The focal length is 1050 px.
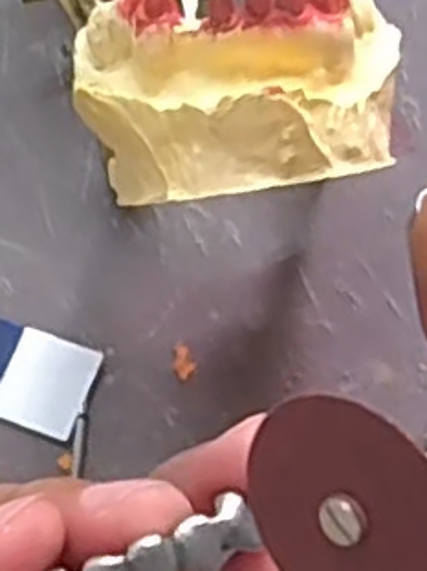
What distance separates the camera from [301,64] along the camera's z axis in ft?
0.577

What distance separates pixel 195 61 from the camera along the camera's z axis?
17.3 cm

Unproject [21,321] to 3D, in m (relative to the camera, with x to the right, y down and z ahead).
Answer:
(-0.043, 0.008, 0.232)

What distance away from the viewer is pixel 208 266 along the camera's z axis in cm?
23.9

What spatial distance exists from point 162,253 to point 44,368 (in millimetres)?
38

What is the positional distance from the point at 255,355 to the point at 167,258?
3.0 cm

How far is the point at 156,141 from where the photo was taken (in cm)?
17.4

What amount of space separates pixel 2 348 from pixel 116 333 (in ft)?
0.083

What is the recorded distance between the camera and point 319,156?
17.2cm

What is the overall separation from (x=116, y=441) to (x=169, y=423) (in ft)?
0.039

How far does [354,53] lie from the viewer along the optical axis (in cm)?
18.7

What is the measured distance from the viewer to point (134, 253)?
0.786 ft

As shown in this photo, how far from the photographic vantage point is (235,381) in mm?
230

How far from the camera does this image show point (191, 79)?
176 millimetres

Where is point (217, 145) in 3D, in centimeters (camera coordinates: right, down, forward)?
(0.1, -2.3, 16.9)

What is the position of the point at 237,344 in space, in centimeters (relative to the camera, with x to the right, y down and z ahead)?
(0.5, 1.3, 23.3)

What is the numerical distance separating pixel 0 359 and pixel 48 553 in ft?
0.357
